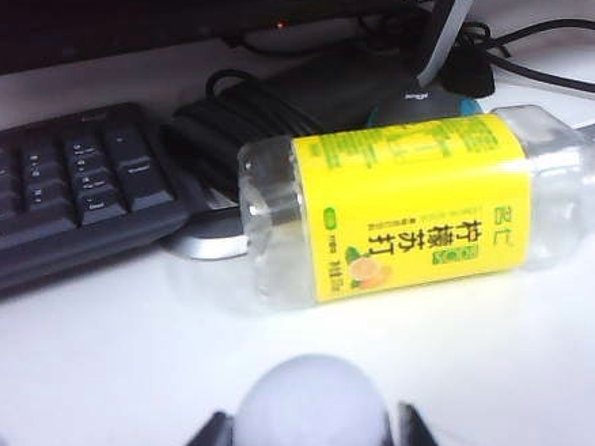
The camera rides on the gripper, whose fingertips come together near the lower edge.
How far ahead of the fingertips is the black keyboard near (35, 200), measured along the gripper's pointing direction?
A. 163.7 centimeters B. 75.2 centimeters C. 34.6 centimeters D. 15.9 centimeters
D
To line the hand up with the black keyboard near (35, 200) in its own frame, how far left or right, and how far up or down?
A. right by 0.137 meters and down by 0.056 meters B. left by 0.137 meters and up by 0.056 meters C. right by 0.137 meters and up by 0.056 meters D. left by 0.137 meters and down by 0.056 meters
D
